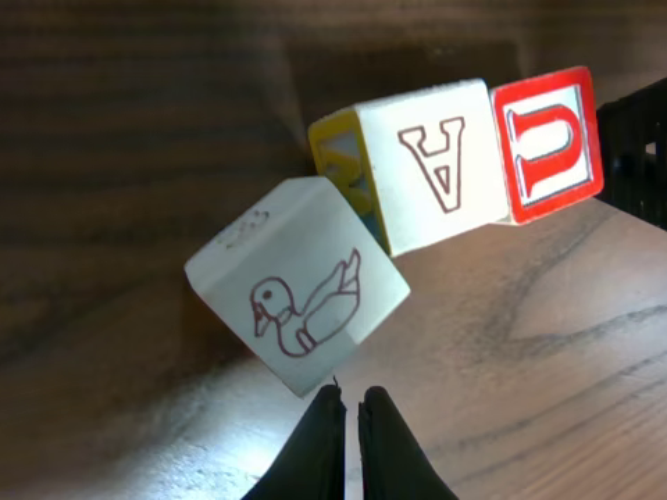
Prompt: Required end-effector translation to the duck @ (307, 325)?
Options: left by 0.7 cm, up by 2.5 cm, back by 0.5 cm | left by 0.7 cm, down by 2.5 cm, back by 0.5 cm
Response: left by 0.7 cm, up by 2.5 cm, back by 0.5 cm

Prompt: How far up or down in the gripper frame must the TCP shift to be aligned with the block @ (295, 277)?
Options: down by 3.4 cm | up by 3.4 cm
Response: up by 3.4 cm

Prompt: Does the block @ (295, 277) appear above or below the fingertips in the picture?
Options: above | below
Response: above

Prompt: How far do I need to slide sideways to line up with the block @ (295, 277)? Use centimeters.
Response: left by 0.9 cm

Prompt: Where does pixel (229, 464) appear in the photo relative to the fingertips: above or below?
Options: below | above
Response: below

